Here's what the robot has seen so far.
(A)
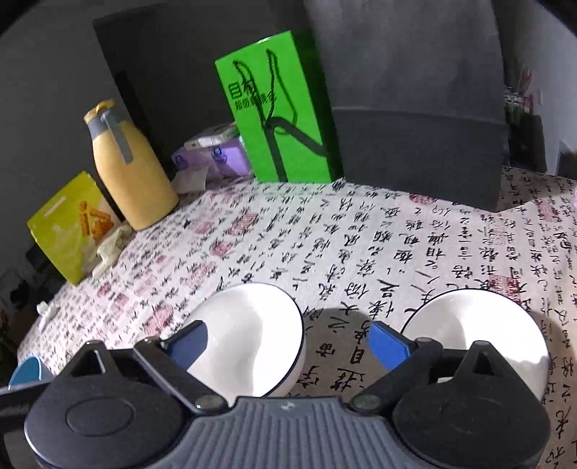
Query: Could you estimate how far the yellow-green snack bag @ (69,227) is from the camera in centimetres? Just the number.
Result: 47.2
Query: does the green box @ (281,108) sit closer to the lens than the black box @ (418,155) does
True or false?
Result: false
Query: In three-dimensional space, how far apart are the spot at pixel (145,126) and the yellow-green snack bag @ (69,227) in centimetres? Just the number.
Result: 266.5
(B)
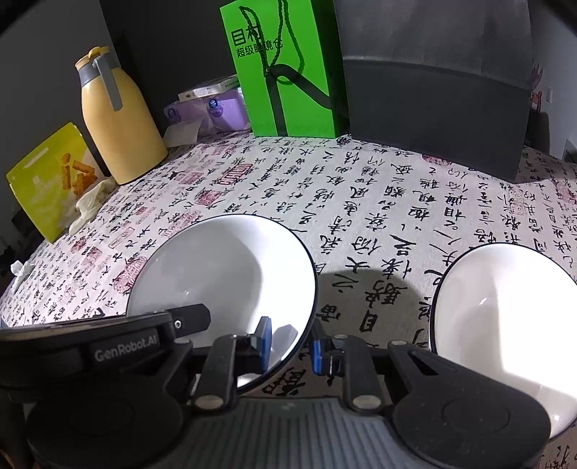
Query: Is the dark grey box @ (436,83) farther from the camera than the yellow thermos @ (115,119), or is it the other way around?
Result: yellow thermos
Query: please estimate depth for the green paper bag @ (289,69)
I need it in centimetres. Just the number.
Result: 33.9
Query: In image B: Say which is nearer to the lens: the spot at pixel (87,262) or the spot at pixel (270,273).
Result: spot at pixel (270,273)
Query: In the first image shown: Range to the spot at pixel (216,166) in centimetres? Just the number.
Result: 60.0
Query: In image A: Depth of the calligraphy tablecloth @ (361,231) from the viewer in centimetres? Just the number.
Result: 34.1
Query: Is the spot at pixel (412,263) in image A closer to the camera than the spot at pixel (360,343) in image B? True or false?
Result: false
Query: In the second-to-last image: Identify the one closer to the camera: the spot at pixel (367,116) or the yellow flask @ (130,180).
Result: spot at pixel (367,116)
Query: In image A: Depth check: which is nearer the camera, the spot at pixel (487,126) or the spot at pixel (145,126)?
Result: spot at pixel (487,126)
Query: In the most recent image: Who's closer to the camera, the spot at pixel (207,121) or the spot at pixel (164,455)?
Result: spot at pixel (164,455)
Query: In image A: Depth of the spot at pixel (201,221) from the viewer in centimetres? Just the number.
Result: 49.5
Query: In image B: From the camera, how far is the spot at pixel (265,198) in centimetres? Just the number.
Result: 31.3
